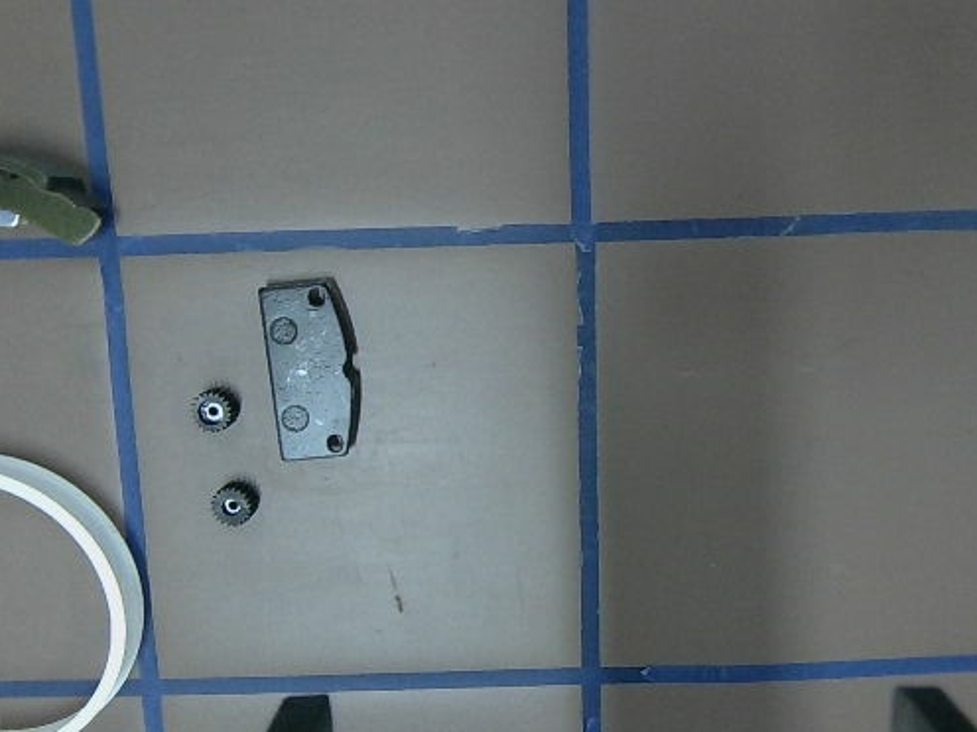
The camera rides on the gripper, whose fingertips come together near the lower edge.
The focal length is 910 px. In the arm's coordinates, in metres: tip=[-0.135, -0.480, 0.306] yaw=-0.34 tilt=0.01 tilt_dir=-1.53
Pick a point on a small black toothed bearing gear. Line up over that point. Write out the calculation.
Small black toothed bearing gear: at (235, 504)
Going straight down, the gripper lands at: (561, 417)
Error right in the picture ~ -0.170 m
Error up in the picture ~ -0.043 m
Picture right, in the arm's axes = (cos(yaw), sin(yaw)) = (cos(-0.34), sin(-0.34)) = (0.943, -0.333)
Picture up, in the arm's axes = (-sin(yaw), cos(yaw)) = (0.333, 0.943)
Move = error right * picture right + error up * picture up = -0.170 * (0.943, -0.333) + (-0.043) * (0.333, 0.943) = (-0.175, 0.016) m
Goal = tip + move = (-0.135, -0.480) + (-0.175, 0.016) = (-0.310, -0.464) m
Distance to move = sqrt((-0.175)**2 + 0.016**2) = 0.176 m
Already lined up (within 0.02 m)? 0.176 >= 0.02, so no
